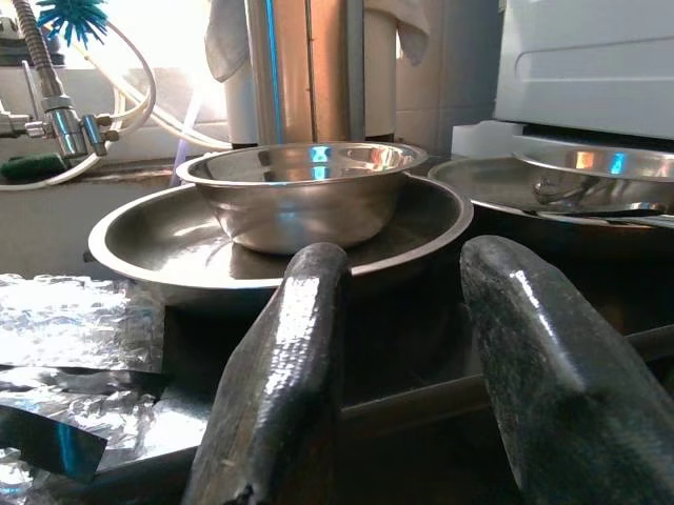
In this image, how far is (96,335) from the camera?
0.148 metres

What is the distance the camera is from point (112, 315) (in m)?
0.157

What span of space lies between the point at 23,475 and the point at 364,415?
3.66 inches

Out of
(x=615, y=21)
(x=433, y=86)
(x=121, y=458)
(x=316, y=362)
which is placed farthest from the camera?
(x=433, y=86)

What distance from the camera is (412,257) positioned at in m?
0.160

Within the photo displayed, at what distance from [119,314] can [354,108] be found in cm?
30.4

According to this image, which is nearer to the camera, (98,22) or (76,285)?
(76,285)

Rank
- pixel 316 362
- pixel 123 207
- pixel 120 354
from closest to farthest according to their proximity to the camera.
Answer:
1. pixel 316 362
2. pixel 120 354
3. pixel 123 207

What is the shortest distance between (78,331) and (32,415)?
0.134ft

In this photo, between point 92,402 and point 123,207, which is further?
point 123,207

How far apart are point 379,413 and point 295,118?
0.310 meters

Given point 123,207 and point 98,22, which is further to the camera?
point 98,22

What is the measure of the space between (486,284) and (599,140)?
0.385m

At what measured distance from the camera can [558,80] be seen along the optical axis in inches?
16.25

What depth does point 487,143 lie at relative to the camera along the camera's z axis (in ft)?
1.642

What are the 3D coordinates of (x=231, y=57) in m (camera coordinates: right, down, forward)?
(-0.111, -0.194, 0.432)

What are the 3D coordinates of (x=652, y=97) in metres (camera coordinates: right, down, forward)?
(0.254, -0.120, 0.337)

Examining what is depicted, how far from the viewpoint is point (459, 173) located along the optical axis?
12.88 inches

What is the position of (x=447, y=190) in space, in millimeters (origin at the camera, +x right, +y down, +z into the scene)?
(59, -29, 227)

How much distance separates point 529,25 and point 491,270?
464 millimetres

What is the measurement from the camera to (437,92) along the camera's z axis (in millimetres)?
654

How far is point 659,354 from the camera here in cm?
16.9

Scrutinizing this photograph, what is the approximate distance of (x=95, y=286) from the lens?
16.8 centimetres
